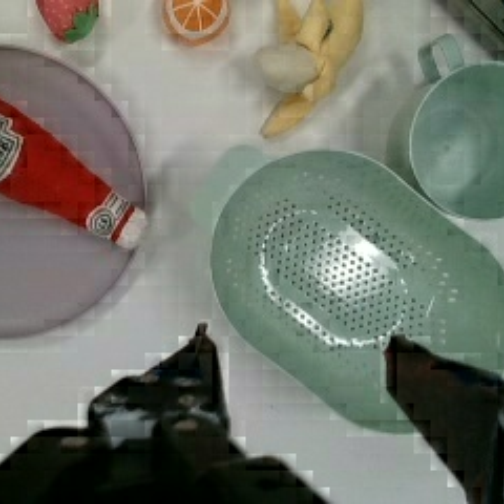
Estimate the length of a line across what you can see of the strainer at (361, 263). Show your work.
Actual span ≈ 17.0 cm
Edge pixels: (281, 365), (416, 196)
Span in pixels = √((416 − 281)² + (365 − 196)²) = 216 px
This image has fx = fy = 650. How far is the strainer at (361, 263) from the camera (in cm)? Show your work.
Distance = focal length × actual span ÷ span in pixels = 650 × 17.0 ÷ 216 = 51.2 cm
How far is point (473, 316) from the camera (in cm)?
50.5
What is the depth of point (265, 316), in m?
0.542
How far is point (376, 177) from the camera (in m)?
0.500
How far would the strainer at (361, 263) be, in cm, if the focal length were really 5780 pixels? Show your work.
Distance = focal length × actual span ÷ span in pixels = 5780 × 17.0 ÷ 216 = 454.9 cm
